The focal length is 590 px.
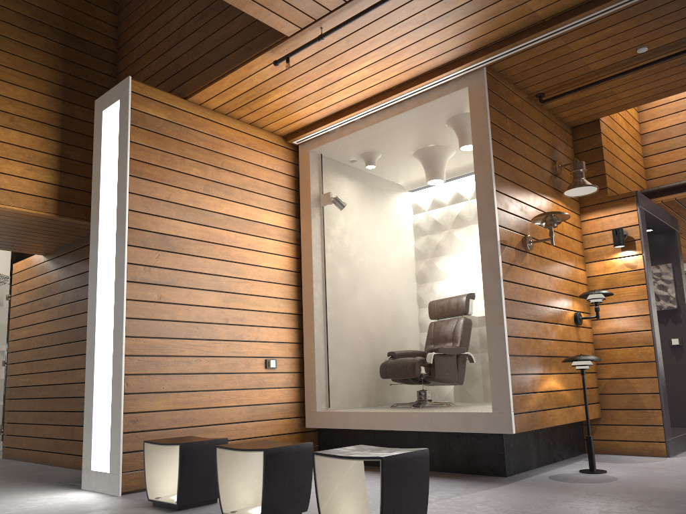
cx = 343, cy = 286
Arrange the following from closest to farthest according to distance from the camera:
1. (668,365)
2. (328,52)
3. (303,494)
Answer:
(303,494), (328,52), (668,365)

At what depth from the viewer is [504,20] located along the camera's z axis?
13.0 feet

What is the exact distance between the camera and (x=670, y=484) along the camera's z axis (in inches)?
147

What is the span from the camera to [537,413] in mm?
4353

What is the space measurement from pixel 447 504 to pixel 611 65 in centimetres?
353

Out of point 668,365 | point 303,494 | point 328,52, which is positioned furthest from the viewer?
point 668,365

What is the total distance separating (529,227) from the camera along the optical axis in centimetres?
470

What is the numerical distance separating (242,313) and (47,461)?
2.78m

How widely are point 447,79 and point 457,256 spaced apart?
7.41 feet

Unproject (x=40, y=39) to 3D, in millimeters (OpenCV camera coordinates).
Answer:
(-2684, -2198, 5265)

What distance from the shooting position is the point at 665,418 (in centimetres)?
498

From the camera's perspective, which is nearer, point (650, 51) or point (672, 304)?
point (650, 51)

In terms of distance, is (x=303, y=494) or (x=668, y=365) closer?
(x=303, y=494)

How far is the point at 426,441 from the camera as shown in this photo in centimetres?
471

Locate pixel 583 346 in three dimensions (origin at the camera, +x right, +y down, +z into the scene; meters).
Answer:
(2.12, 0.53, 5.22)

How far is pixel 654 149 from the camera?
654 centimetres

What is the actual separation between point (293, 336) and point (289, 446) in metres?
2.38

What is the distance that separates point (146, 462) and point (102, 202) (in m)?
2.08

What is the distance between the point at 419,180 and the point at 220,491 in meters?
4.38

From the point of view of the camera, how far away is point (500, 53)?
4.25 metres

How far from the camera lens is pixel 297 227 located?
5670mm

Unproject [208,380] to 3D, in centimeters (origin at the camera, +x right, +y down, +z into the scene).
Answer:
(-107, 74, 469)

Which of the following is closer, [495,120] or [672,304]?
[495,120]
